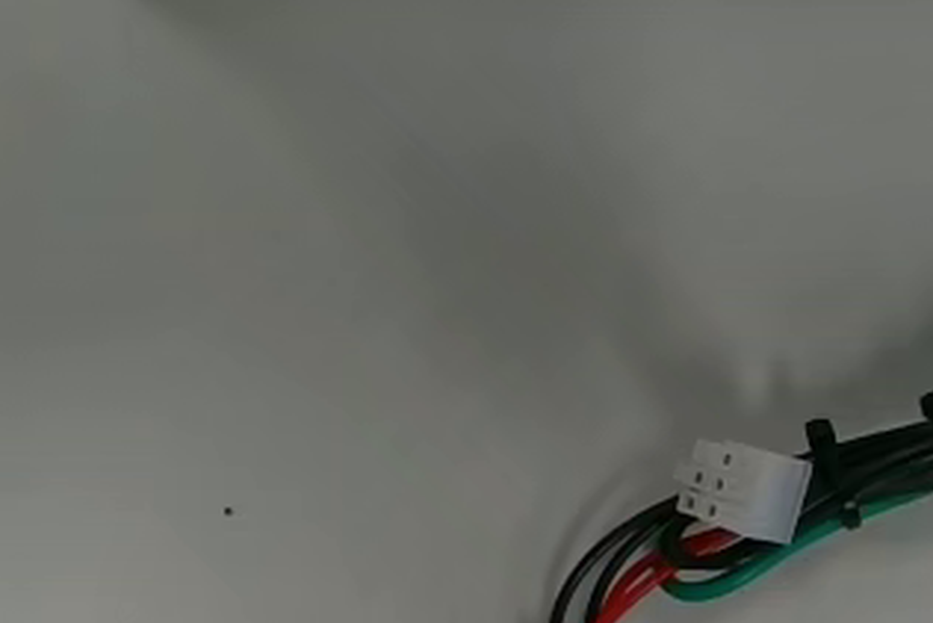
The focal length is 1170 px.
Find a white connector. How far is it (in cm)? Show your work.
Position in the image: (736, 488)
Endpoints: (676, 473), (802, 505)
Size in the image = √((802 - 676)² + (505 - 473)²) = 130 px
Actual size ≈ 2.2 cm
Depth = focal length × actual size / size in the image = 1170 × 2.2 / 130 = 19.8 cm
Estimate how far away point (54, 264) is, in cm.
22.7
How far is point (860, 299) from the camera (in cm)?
21.8
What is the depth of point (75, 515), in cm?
22.3
